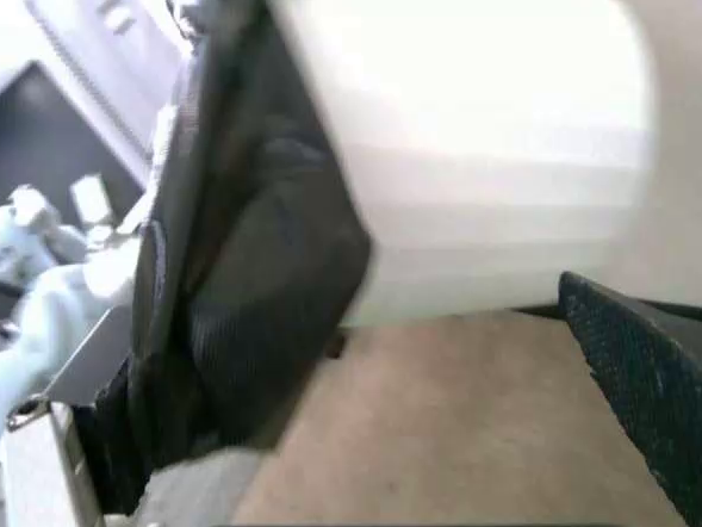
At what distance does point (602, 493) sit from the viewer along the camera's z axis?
0.464 metres

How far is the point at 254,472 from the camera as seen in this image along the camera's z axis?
0.912m

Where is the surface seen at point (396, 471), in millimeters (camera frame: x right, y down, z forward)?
(78, 270, 668)

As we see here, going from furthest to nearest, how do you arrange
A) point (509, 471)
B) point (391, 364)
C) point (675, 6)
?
point (391, 364), point (509, 471), point (675, 6)

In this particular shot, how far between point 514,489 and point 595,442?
4.41 inches

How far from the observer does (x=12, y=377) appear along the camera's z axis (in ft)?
1.213

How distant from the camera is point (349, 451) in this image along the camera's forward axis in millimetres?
760

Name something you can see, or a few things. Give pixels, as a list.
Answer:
- garbage bag (234,312)

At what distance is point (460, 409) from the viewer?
2.156 ft

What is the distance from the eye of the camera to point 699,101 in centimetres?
33.7

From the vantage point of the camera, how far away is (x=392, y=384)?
31.11 inches

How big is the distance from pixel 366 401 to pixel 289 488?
0.214m

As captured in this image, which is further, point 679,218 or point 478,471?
point 478,471

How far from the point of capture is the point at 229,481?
96.0cm

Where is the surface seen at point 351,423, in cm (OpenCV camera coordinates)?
(0.0, 25.0, 80.4)

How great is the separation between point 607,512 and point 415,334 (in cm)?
42.6

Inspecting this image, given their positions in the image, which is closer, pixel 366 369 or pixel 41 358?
pixel 41 358

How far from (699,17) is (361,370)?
2.308 feet
